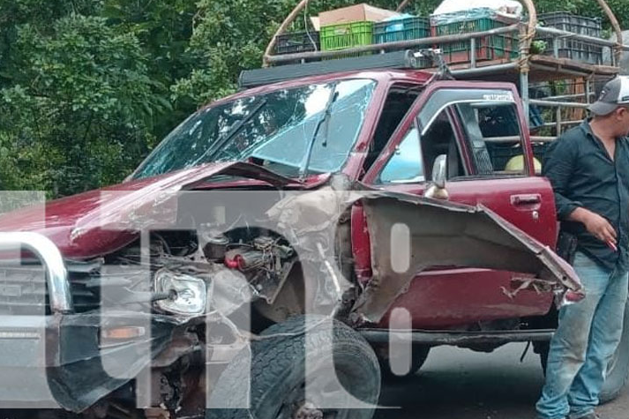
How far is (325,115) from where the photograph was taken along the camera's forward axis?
20.4 ft

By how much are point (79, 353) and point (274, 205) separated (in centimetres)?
116

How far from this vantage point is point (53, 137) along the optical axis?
45.8 ft

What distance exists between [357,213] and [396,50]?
1872mm

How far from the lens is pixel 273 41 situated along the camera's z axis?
8199 mm

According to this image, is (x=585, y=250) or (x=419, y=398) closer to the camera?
(x=585, y=250)

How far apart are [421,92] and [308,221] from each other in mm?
1394

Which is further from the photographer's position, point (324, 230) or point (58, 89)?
point (58, 89)

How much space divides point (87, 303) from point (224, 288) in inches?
23.7

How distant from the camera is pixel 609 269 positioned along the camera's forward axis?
617 centimetres

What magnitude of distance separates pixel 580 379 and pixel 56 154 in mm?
9412

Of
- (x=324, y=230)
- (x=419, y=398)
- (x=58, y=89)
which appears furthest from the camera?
(x=58, y=89)

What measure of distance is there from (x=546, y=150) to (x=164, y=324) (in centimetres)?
336

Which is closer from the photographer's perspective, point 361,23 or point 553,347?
point 553,347

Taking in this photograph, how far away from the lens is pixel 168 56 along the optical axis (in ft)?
49.5

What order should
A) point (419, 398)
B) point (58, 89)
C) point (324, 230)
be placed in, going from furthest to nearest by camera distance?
point (58, 89)
point (419, 398)
point (324, 230)

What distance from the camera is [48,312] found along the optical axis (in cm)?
486

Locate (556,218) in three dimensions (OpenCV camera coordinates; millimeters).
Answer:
(1408, 54, 6421)

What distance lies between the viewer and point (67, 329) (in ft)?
15.5

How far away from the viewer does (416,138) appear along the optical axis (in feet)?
20.2

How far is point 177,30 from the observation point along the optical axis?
1534 cm

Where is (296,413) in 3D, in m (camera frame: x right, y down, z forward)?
(-0.08, 0.94, 5.26)

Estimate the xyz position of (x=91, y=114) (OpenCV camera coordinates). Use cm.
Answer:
(-257, -111, 1315)
